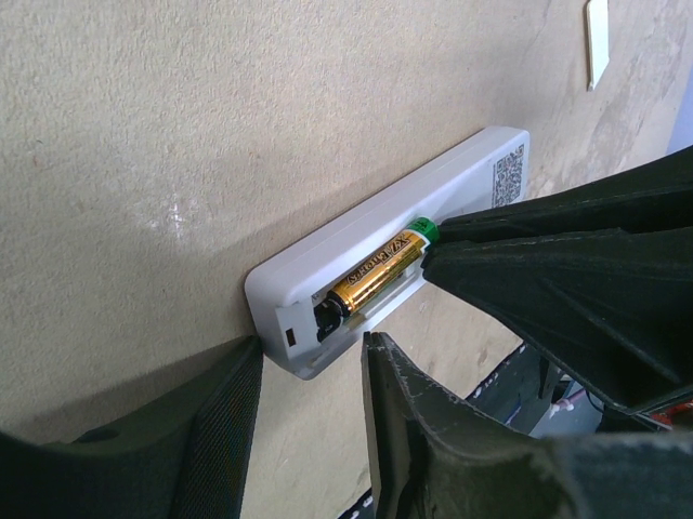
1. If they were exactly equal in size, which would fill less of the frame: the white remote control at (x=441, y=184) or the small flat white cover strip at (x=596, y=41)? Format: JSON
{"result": "the small flat white cover strip"}
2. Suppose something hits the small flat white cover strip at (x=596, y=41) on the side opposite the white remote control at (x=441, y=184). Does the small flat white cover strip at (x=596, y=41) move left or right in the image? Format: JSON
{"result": "left"}
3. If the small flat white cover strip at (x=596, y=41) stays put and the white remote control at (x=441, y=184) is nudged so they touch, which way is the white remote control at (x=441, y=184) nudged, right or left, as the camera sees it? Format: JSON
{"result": "right"}
